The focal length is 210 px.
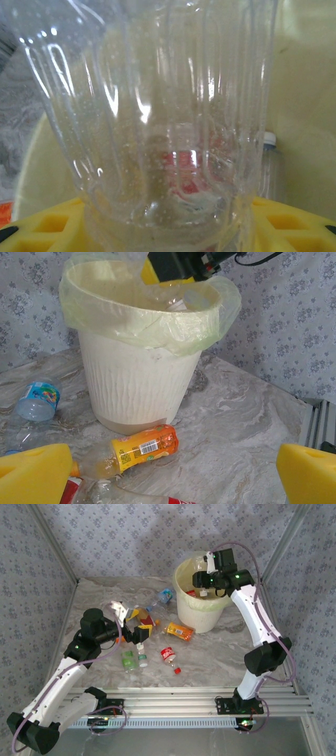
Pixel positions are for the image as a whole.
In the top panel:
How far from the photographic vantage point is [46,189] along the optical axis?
0.145 meters

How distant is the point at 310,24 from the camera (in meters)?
0.143

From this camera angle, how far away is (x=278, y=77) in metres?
0.206

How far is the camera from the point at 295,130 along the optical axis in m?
0.237

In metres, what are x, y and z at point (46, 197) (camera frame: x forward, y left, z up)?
(0.143, 0.086, -0.050)

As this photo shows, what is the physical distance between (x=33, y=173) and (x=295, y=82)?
0.234 meters

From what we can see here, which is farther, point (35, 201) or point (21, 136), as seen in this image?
point (21, 136)

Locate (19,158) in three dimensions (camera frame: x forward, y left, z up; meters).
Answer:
(0.505, 0.371, -0.080)

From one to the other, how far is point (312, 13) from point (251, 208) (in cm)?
14.0

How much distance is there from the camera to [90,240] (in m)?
0.065

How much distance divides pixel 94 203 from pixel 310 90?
0.669ft

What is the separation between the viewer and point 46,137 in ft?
0.497

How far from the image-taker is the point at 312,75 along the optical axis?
175 millimetres

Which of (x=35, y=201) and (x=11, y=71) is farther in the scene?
(x=11, y=71)

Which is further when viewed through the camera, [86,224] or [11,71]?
[11,71]

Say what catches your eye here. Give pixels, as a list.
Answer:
- white cap [269, 138]
- clear bottle [168, 105]

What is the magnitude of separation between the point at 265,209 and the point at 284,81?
0.562ft

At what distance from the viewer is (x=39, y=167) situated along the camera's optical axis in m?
0.143
